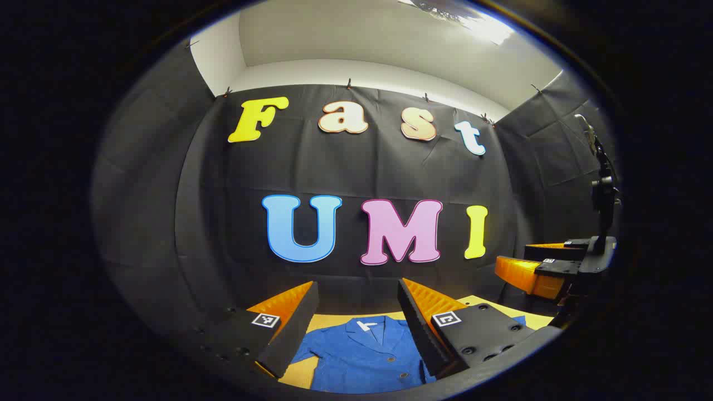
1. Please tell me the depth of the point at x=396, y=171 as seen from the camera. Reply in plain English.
29.6 in or so.
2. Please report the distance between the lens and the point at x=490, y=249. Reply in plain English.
Approximately 29.9 in.
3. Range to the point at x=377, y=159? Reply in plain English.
It's roughly 29.6 in from the lens.
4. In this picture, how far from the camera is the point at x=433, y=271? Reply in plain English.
Around 28.1 in.
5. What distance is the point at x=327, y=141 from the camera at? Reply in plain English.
I'd say 28.9 in.
